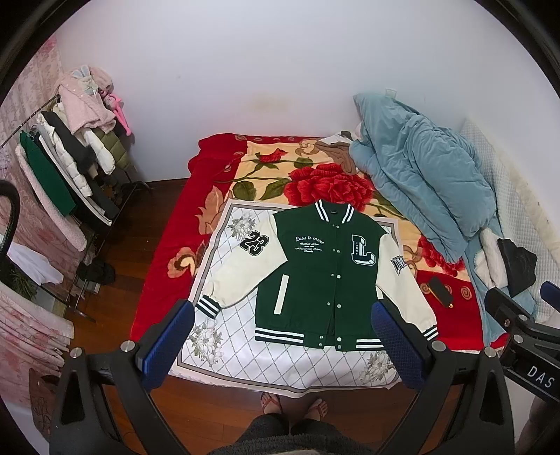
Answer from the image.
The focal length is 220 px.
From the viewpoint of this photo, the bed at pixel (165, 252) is 31.7in away.
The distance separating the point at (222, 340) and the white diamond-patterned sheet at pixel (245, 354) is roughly 3.5in.
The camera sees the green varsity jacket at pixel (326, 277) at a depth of 28.9in.
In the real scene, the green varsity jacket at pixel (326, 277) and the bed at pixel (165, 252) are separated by 25.7in, point to point.
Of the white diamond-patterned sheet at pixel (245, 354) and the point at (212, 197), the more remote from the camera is the point at (212, 197).
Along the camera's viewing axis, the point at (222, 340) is 24.0in out.
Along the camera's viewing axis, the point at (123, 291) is 43.4in out.
